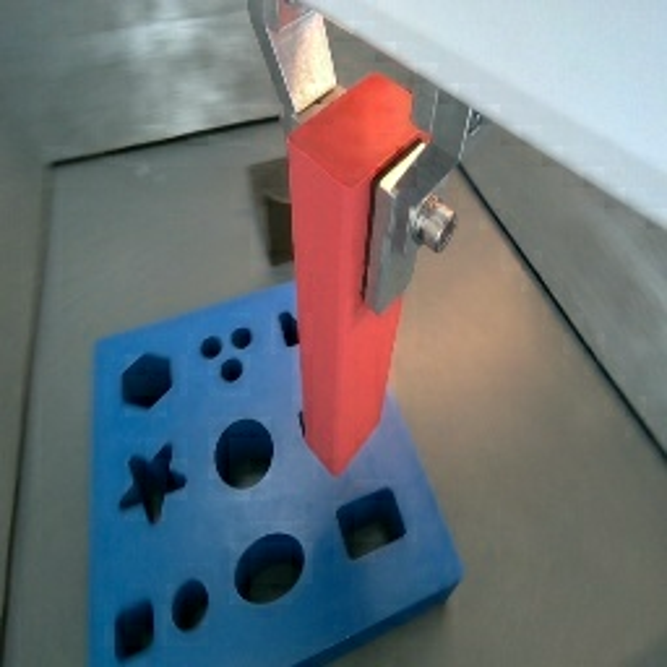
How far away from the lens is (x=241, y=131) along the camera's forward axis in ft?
1.973

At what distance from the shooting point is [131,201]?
51.7 centimetres

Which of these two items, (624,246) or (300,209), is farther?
(624,246)

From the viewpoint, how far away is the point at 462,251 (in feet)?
1.600

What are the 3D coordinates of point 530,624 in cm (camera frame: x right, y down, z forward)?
(14.9, 15.7, 29.4)

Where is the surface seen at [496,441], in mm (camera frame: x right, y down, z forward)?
(154, 71, 366)

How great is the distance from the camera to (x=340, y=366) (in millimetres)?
162

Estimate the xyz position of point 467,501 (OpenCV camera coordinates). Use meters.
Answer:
(0.118, 0.103, 0.338)

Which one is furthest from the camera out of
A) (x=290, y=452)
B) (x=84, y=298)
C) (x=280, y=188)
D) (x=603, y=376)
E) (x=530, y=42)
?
(x=280, y=188)

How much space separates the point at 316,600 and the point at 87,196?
1.572 ft

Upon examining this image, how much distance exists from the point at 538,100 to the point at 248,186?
1.660 feet

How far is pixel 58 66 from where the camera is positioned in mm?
530

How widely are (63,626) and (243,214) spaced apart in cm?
35.9

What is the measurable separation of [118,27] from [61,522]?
0.476 meters

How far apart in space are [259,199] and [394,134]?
0.401 meters

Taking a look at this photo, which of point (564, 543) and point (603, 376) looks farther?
point (603, 376)

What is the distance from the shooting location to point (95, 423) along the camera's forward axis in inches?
12.13

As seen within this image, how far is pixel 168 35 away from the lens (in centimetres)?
55.7

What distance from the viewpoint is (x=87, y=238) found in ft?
1.582

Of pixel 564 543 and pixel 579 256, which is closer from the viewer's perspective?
pixel 564 543

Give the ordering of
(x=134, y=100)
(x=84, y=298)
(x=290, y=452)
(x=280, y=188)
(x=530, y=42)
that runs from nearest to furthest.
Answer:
(x=530, y=42) < (x=290, y=452) < (x=84, y=298) < (x=280, y=188) < (x=134, y=100)

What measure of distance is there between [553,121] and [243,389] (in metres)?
0.287

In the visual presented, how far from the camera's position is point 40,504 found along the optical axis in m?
0.326
